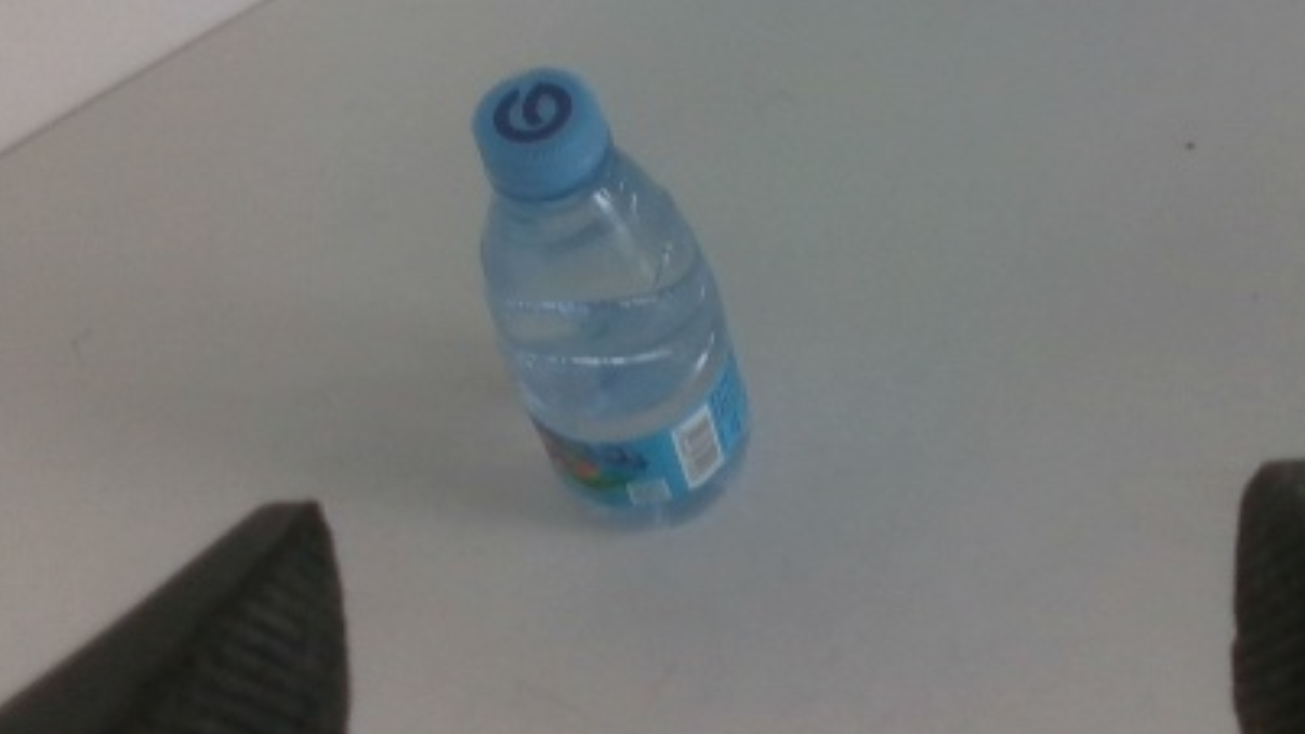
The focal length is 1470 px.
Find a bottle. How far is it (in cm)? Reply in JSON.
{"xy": [602, 290], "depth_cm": 37.5}
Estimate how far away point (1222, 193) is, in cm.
51.2
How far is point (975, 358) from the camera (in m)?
0.48
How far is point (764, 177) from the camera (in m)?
0.55
